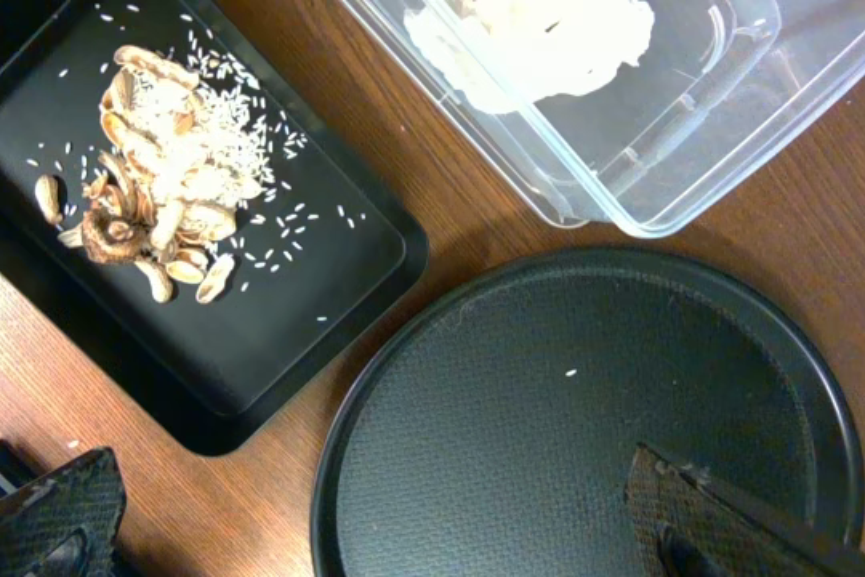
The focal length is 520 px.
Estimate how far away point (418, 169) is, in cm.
32.8
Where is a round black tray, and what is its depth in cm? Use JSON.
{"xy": [596, 351], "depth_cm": 34.3}
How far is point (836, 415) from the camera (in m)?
0.347
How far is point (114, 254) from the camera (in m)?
0.309
